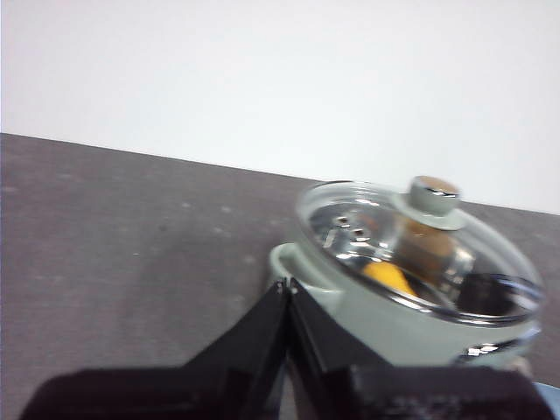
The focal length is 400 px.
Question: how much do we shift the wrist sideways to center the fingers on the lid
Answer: right by 6.0 in

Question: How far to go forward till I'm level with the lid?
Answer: roughly 10.7 in

